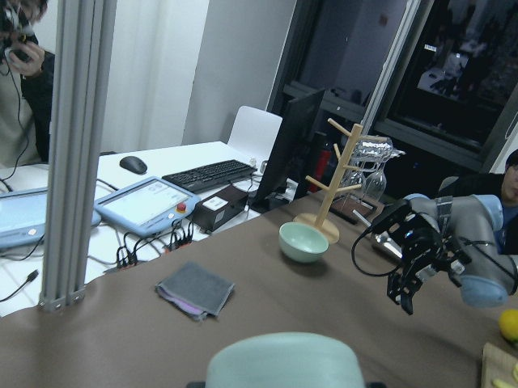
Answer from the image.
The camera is 0.53 metres above the table.
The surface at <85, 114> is 0.34 metres above the table.
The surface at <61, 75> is 0.39 metres above the table.
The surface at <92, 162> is 0.27 metres above the table.
